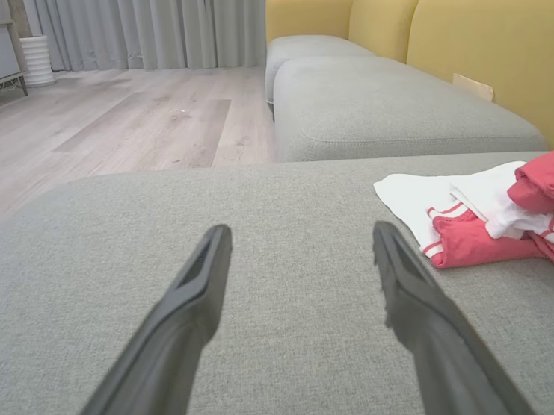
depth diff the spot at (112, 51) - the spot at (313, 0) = 100 centimetres
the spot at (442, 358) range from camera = 6 centimetres
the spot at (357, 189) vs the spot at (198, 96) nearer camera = The spot at (357, 189)
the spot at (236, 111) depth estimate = 220 centimetres
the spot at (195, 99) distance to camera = 250 centimetres
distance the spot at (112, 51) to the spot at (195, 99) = 178 centimetres
